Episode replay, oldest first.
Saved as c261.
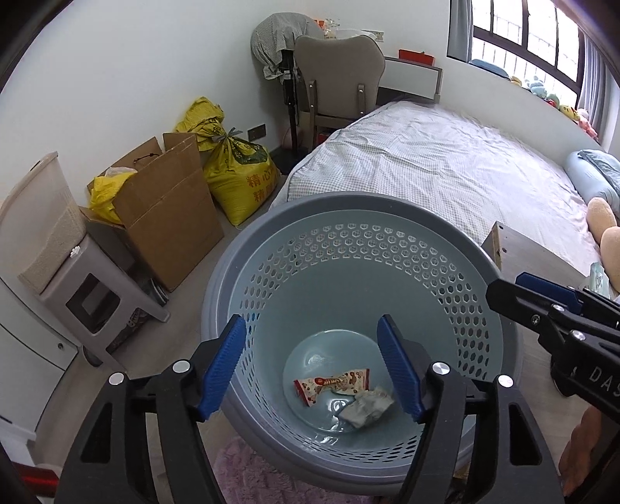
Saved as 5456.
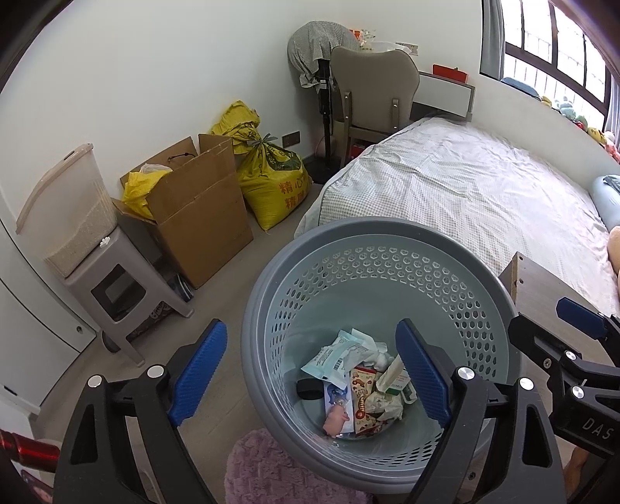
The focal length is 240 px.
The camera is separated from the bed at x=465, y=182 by 0.543 meters.
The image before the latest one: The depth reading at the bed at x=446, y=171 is 0.519 meters.
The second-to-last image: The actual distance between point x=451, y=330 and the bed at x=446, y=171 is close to 0.468 meters.
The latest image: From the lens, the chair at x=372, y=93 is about 0.940 meters away.
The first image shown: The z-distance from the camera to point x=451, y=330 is 0.237 meters.
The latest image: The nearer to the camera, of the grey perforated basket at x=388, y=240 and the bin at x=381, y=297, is the grey perforated basket.
